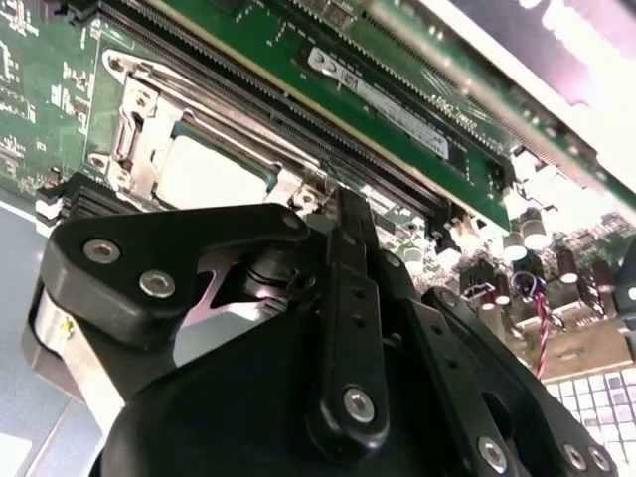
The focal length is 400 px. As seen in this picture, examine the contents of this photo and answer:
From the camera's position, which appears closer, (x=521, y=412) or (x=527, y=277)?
(x=521, y=412)

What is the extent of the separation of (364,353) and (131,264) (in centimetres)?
4.6

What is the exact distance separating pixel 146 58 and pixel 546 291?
184 mm

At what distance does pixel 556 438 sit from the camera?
2.99 inches

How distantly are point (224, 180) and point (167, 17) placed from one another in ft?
0.194

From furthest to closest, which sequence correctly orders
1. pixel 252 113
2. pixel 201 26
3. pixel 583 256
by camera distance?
pixel 583 256 → pixel 252 113 → pixel 201 26

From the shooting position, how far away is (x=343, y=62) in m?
0.107

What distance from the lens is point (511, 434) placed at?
3.30 inches

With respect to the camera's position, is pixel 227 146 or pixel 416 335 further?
pixel 227 146

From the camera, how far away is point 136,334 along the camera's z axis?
6.9cm

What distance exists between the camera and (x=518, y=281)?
16.2cm

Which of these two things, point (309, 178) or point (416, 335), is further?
point (309, 178)

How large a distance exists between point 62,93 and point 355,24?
0.115 metres

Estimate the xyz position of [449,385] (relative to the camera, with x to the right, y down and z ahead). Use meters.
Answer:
(0.025, 0.027, 0.072)

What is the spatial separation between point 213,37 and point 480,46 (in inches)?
2.50

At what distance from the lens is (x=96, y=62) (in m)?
0.135

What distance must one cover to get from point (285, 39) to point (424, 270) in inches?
4.89

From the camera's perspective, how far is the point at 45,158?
0.180m

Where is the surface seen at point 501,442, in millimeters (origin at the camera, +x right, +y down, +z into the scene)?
(31, 35, 65)

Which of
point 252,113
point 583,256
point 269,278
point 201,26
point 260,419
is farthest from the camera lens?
point 583,256

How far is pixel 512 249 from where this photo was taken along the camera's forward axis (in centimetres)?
15.2

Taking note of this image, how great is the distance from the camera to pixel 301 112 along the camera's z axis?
130 mm

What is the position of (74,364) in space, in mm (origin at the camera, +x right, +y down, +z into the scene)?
(-45, 24, 73)
